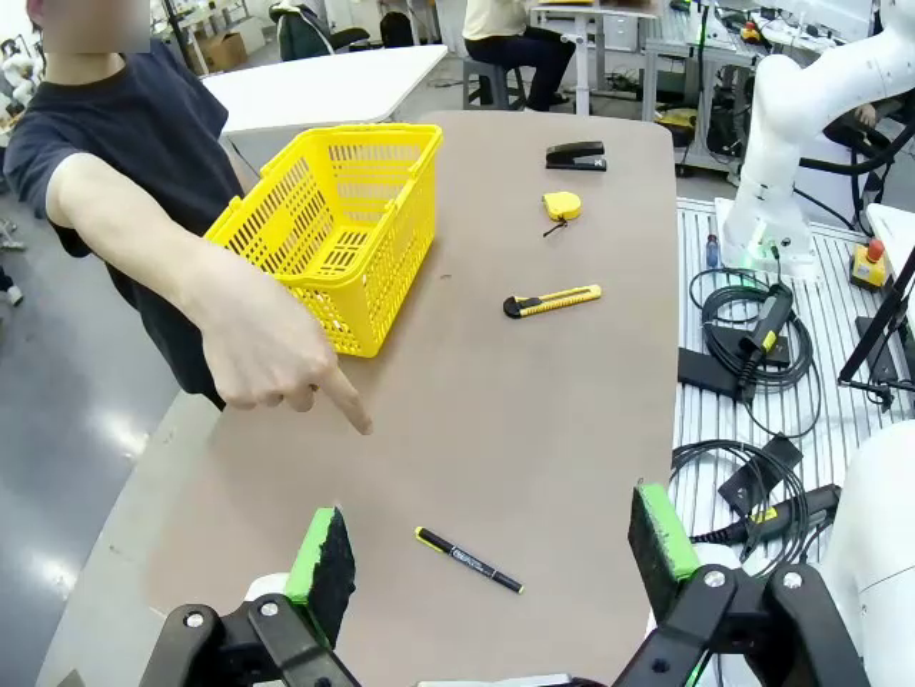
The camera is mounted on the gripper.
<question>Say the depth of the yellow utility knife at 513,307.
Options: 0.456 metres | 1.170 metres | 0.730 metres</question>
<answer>0.730 metres</answer>
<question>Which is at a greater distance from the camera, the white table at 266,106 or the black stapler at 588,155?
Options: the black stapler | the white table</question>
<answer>the white table</answer>
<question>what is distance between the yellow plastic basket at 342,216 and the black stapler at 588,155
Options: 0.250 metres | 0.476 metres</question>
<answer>0.476 metres</answer>
